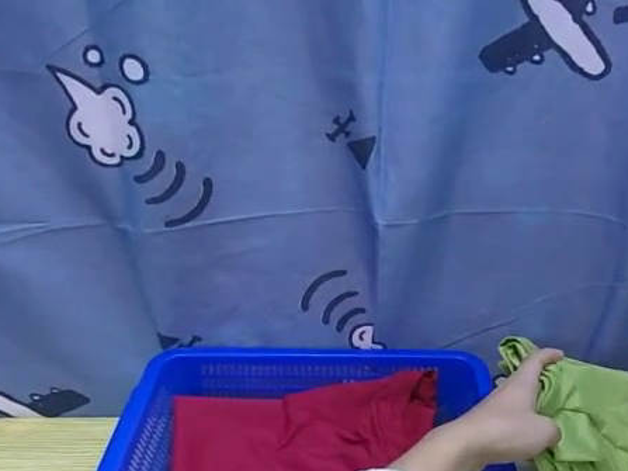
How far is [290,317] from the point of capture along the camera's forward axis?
724 millimetres

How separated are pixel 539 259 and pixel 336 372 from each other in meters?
0.252

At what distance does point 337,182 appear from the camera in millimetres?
654

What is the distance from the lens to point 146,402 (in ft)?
2.112

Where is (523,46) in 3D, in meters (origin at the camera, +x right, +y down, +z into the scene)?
(0.182, -0.177, 0.601)

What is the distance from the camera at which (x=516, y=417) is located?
44.5 centimetres

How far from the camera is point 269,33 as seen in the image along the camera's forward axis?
59.8cm

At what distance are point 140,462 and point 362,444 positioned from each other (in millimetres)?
212

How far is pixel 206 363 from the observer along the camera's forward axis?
2.361 feet

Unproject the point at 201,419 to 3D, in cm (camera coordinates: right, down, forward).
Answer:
(-11.6, 21.0, 68.4)

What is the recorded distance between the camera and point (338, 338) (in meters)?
0.726

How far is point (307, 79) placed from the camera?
2.010ft

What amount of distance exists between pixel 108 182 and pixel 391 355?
33.0 cm

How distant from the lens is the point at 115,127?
2.044 ft

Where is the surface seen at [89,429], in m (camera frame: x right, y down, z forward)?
(-0.254, 0.245, 0.767)
